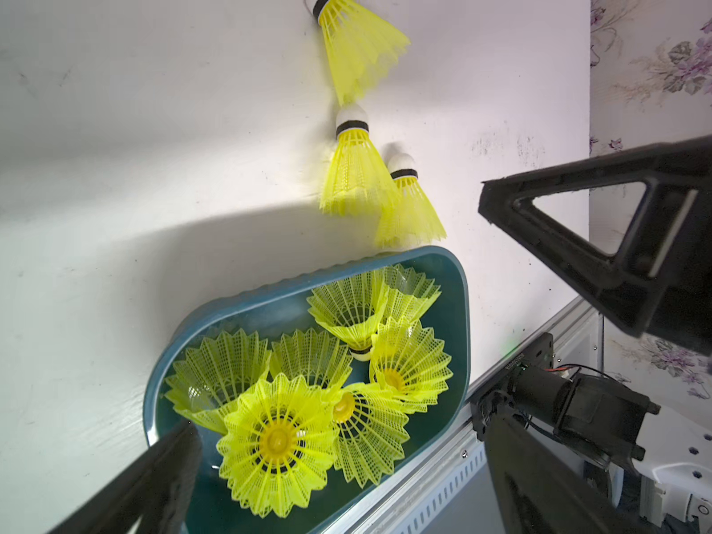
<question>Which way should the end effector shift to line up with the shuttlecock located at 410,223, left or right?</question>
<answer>It's right for the shuttlecock located at 410,223.</answer>
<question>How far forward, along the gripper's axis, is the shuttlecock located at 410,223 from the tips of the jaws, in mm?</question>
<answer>Still 175 mm.</answer>
